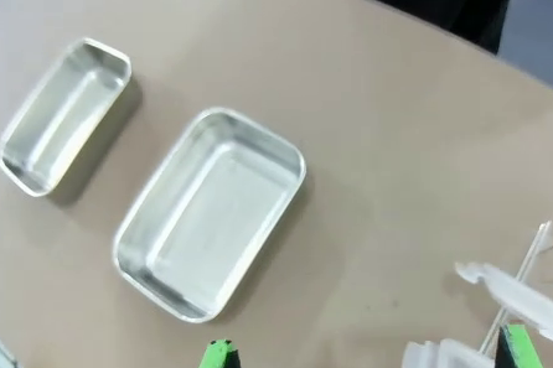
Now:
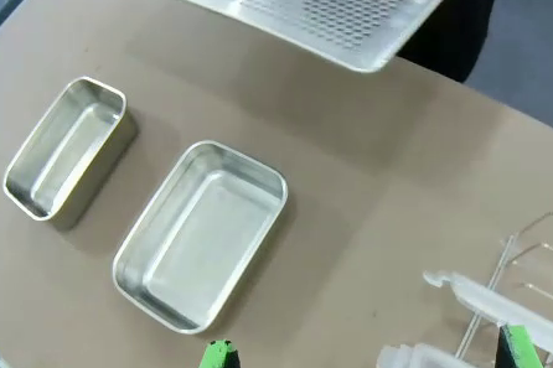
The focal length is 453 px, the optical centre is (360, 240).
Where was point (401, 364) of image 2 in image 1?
[427, 366]
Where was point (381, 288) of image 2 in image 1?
[404, 275]
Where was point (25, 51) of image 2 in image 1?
[25, 14]
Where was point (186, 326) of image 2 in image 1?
[193, 313]
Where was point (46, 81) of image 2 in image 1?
[46, 45]
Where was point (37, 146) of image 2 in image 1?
[35, 115]
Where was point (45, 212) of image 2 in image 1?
[42, 186]
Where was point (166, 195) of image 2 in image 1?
[172, 169]
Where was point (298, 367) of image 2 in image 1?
[312, 359]
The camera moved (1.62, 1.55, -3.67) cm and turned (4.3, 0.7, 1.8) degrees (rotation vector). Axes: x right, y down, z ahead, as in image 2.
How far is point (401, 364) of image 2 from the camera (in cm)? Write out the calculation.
Same point in image 1: (427, 366)
Lens distortion: small
Without the rotation = (427, 366) rotated by (-4.3, -0.7, -1.8) degrees = (427, 401)
Shift in y = 401 - 364 = 37 px
Pixels from centre = 401 - 240 = 161 px
Depth = (focal length * move down - pixels from centre * move ahead) / shift = (453 * 1.55 - 161 * (-3.67)) / 37 = (702.15 - (-590.87)) / 37 = 1293.02 / 37 = 34.9 cm
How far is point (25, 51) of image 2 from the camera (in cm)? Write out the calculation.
Same point in image 1: (25, 14)
Lens distortion: too large to triangulate
Depth ≈ 58.3 cm
